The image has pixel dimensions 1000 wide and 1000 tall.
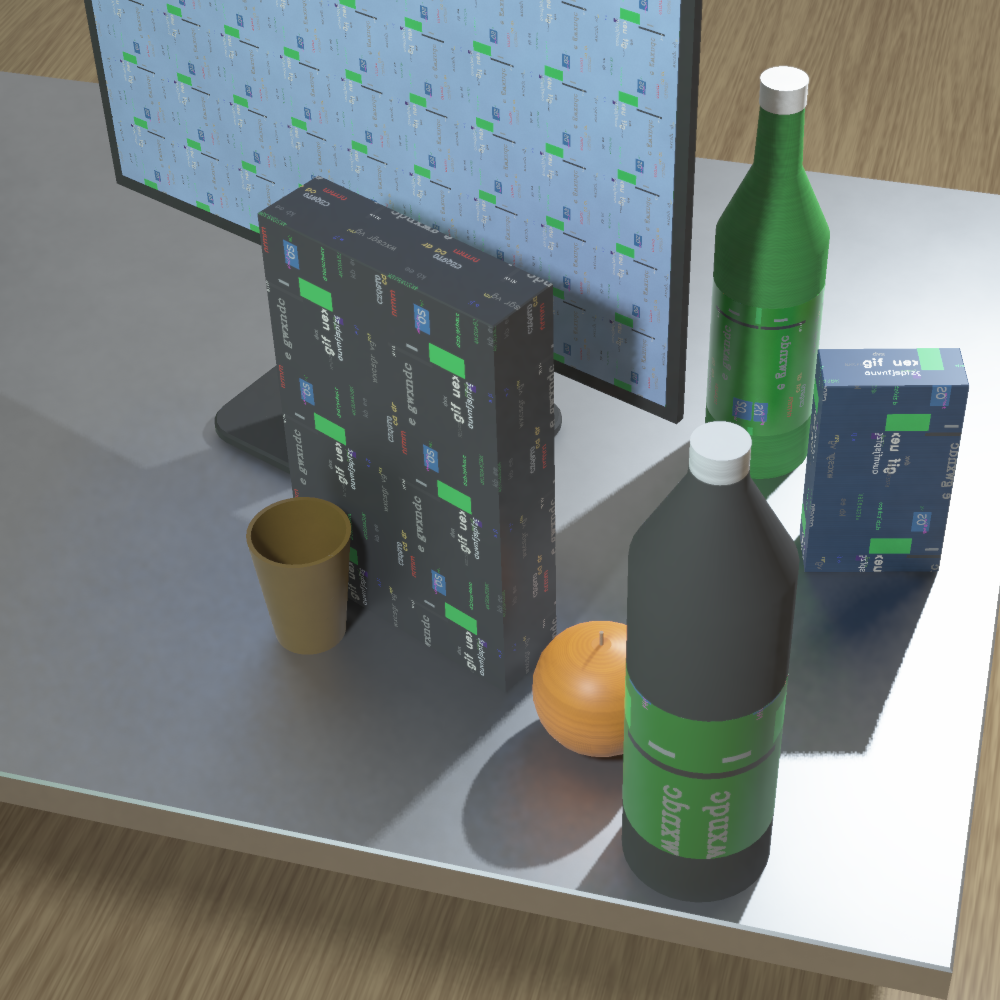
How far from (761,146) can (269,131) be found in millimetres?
338

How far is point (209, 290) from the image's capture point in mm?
1620

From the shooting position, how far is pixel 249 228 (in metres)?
1.45

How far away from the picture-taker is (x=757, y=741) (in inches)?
42.32

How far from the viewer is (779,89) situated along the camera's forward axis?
124.9 centimetres

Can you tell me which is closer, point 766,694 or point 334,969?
point 766,694

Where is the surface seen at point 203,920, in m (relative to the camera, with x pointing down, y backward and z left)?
(0.411, -1.955, 0.290)

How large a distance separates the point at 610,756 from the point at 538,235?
0.33 m

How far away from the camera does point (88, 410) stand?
1509 millimetres

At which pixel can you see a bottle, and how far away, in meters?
(706, 676), 1.030 meters

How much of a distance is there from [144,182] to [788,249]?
49.7 cm

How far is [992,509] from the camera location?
1.40 m

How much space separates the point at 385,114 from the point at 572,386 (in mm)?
306

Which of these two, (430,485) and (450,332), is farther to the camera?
(430,485)

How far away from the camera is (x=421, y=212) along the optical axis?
132.2 centimetres

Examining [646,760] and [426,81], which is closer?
[646,760]

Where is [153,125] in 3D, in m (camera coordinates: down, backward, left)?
(-0.271, -1.448, 0.251)

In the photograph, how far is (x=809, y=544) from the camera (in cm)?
134.0
